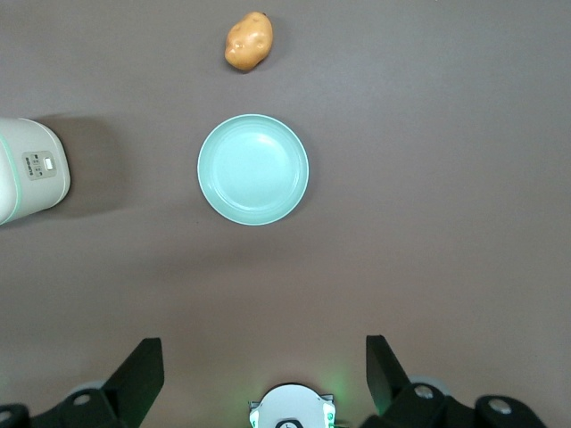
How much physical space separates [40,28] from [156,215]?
14.49 inches

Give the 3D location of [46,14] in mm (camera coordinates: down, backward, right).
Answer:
(-337, -573, -408)

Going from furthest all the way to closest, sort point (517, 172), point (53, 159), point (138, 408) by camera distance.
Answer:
point (517, 172)
point (53, 159)
point (138, 408)

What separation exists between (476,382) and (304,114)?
68.3 cm

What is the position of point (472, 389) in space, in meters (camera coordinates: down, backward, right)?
(0.386, -0.751, 0.404)

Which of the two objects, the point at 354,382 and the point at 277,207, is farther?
the point at 354,382

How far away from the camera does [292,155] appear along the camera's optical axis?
61.5cm

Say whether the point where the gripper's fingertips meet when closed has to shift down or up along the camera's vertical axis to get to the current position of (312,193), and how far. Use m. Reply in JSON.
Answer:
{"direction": "up", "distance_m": 0.092}

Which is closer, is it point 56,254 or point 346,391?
point 56,254

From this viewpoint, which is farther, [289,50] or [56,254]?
[56,254]

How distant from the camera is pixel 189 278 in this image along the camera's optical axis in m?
0.69

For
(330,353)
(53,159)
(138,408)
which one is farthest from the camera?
(330,353)

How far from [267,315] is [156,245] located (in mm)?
261

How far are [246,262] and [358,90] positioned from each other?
1.252 feet

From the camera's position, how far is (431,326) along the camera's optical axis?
0.71 meters

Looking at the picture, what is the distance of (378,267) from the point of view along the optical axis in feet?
2.24

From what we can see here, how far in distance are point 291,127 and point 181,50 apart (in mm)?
229

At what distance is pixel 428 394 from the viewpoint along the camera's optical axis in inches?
3.64

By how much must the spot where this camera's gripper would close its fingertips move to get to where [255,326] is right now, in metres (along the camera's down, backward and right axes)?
(0.179, -0.557, -0.061)

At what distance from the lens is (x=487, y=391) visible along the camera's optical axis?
753 millimetres

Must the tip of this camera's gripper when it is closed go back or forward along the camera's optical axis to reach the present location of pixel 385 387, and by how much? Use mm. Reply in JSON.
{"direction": "back", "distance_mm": 48}

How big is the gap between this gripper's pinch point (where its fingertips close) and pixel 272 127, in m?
0.49

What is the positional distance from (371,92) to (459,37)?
0.562 feet

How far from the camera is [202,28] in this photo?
0.58 metres

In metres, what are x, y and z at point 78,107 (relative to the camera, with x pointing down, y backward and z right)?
(-0.192, -0.609, -0.376)

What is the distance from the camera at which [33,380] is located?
2.431 feet

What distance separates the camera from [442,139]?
0.62 meters
